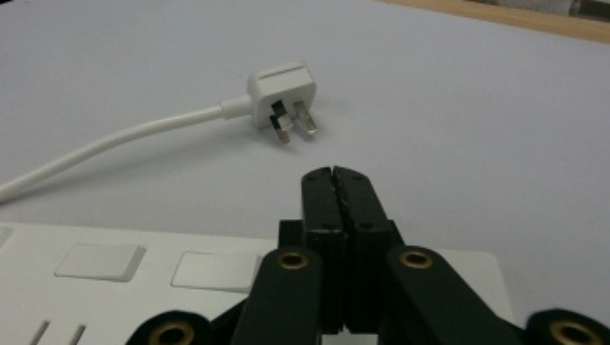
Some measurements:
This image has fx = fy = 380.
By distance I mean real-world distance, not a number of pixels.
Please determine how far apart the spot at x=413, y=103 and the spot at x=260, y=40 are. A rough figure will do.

Around 15 cm.

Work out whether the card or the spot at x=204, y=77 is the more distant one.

The camera can't see the card from here.

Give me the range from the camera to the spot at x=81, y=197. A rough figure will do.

It's 19 cm away.

